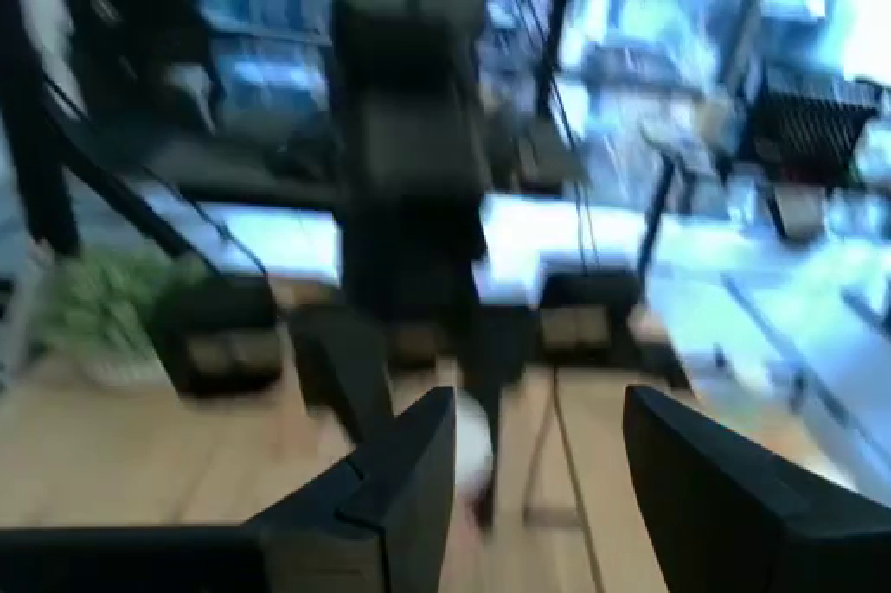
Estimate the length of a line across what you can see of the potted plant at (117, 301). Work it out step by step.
Actual span ≈ 13.6 cm
Edge pixels: (88, 376), (139, 249)
Span in pixels = √((139 - 88)² + (376 - 249)²) = 137 px
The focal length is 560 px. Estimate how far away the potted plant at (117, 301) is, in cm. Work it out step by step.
Depth = focal length · actual span / span in pixels = 560 · 13.6 / 137 = 55.6 cm
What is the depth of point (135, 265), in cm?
53.8
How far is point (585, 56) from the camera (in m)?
3.425
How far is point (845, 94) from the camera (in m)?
2.148
